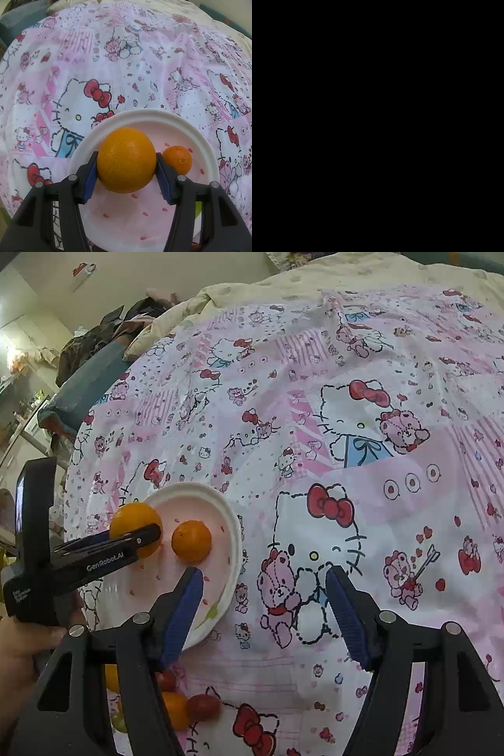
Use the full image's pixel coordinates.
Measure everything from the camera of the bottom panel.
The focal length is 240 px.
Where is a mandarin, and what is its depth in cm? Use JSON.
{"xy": [191, 542], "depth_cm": 22.6}
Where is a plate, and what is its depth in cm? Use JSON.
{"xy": [231, 519], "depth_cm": 22.8}
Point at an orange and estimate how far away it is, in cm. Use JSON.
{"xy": [132, 519], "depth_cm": 22.9}
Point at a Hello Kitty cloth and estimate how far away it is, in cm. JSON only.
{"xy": [390, 446], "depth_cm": 20.4}
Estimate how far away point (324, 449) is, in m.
0.23
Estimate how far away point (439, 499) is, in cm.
16.1
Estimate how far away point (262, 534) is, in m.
0.22
